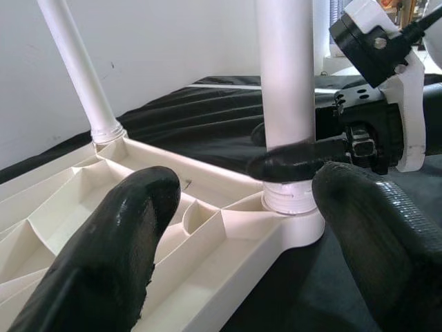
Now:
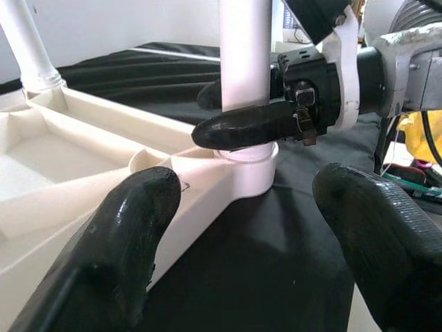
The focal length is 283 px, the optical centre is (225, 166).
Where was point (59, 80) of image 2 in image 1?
[121, 131]
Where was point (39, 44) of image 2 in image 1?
[105, 102]
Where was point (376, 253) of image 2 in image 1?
on the gripper
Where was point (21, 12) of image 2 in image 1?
[91, 78]
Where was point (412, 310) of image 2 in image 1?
on the gripper
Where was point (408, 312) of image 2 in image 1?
on the gripper
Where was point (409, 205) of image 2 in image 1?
on the gripper
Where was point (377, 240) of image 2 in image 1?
on the gripper
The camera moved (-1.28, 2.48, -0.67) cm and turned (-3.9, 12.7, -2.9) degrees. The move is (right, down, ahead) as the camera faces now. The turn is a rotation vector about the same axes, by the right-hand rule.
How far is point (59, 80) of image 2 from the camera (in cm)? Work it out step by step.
In image 1: (121, 131)
Lens distortion: small
Corrected for the turn = (121, 131) rotated by (3.9, -12.7, 2.9) degrees = (43, 98)
Disparity in y = 98 − 80 = 18 px
Pixels from centre = 98 − 166 = -68 px
Depth = (focal length × move down − pixels from centre × move ahead) / disparity = (283 × 2.48 − (-68) × (-0.67)) / 18 = (701.84 − 45.56) / 18 = 656.28 / 18 = 36.5 cm
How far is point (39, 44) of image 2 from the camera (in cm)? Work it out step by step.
In image 1: (105, 102)
Lens distortion: small
Corrected for the turn = (105, 102) rotated by (3.9, -12.7, 2.9) degrees = (23, 63)
Disparity in y = 63 − 44 = 19 px
Pixels from centre = 63 − 166 = -103 px
Depth = (focal length × move down − pixels from centre × move ahead) / disparity = (283 × 2.48 − (-103) × (-0.67)) / 19 = (701.84 − 69.01) / 19 = 632.83 / 19 = 33.3 cm
